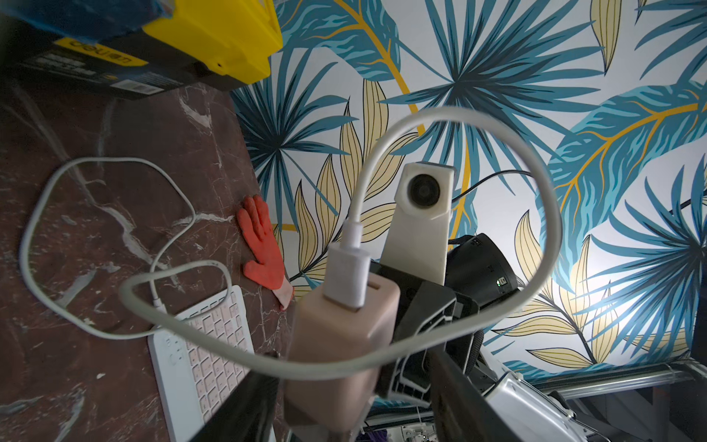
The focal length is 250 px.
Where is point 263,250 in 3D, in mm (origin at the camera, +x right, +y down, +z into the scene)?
(-167, 53, 466)

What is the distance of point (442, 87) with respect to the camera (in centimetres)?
52.7

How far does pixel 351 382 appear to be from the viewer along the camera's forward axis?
0.245ft

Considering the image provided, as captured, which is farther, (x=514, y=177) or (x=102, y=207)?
(x=514, y=177)

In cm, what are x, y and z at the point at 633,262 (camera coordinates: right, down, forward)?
(65.9, 9.3, 57.9)

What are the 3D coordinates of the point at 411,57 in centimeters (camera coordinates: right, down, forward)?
(12.3, -31.9, 51.7)

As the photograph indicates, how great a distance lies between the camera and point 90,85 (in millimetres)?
209

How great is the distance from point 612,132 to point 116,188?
0.84 m

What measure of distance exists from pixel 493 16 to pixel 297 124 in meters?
0.45

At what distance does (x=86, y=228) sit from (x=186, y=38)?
0.555 ft

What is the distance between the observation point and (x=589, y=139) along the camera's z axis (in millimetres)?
528

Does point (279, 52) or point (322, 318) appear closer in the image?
point (322, 318)

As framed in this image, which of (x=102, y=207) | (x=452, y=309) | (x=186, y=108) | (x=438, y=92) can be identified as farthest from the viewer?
(x=438, y=92)

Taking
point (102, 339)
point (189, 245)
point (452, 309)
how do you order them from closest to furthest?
point (452, 309), point (102, 339), point (189, 245)

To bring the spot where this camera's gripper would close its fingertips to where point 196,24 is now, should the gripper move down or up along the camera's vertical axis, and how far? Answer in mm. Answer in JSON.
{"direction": "up", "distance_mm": 162}

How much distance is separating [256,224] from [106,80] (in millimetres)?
274

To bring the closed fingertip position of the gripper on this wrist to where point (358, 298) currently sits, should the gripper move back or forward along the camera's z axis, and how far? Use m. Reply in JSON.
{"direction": "back", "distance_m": 0.018}

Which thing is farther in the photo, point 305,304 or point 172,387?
point 172,387

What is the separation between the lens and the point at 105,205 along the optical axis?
22.3 centimetres

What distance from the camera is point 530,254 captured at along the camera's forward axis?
1.964ft

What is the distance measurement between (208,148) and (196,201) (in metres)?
0.10

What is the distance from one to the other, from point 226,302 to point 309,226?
293 millimetres

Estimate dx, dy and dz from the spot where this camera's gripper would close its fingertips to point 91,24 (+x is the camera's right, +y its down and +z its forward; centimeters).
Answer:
(-13.1, -14.2, 2.9)

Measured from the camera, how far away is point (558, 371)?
0.67 meters

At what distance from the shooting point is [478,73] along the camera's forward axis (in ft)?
1.69

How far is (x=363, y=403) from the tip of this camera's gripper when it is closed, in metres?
0.01

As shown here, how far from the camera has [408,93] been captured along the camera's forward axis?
0.53 m
